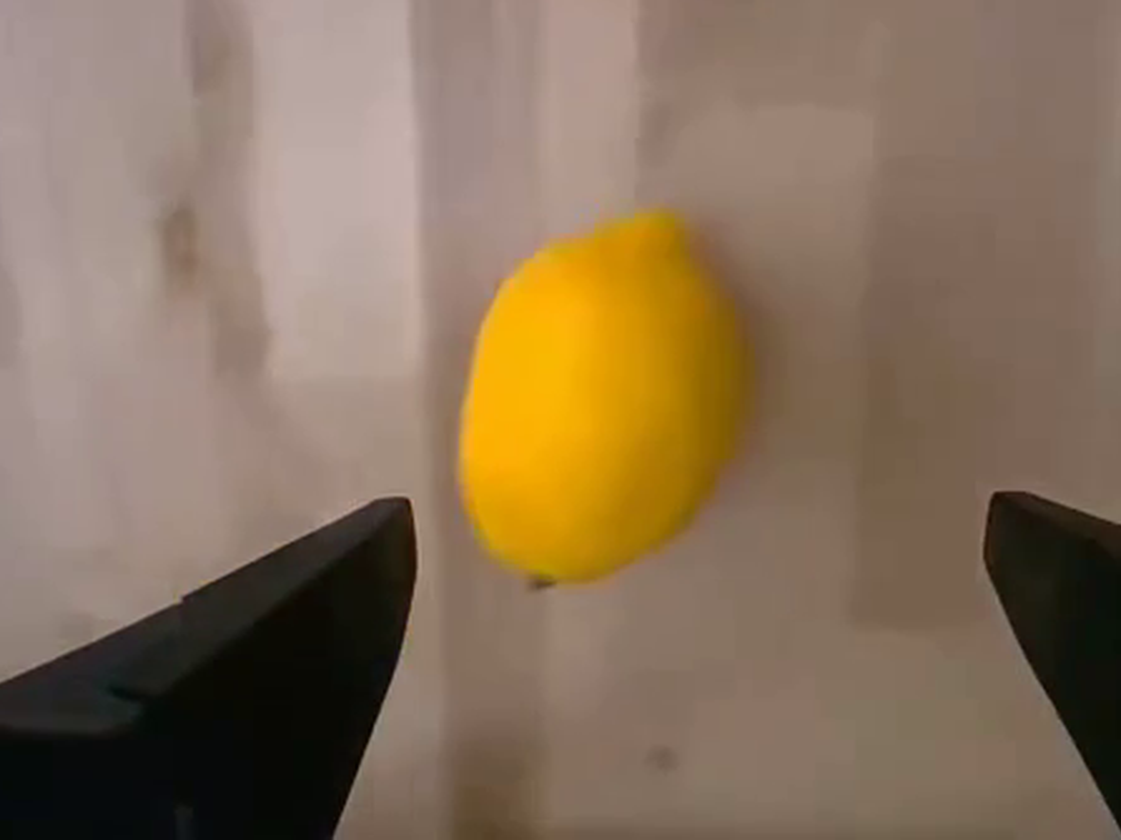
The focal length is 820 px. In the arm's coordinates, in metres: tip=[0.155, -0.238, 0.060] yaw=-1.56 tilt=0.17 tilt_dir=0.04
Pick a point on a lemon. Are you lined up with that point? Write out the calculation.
Lemon: pixel (605, 399)
Going straight down, the gripper lands at: (682, 477)
Offset right in the image ≈ -0.013 m
Offset up in the image ≈ 0.014 m
Image right, in the arm's axes = (cos(yaw), sin(yaw)) = (cos(-1.56), sin(-1.56)) = (0.011, -1.000)
Image up, in the arm's axes = (-sin(yaw), cos(yaw)) = (1.000, 0.011)
Move = offset right × image right + offset up × image up = -0.013 × (0.011, -1.000) + 0.014 × (1.000, 0.011) = (0.014, 0.013) m
Target = tip + move = (0.155, -0.238) + (0.014, 0.013) = (0.169, -0.225) m
Distance to move = √(0.014² + 0.013²) = 0.019 m
Lined up (within 0.02 m)? 0.019 < 0.02, so yes
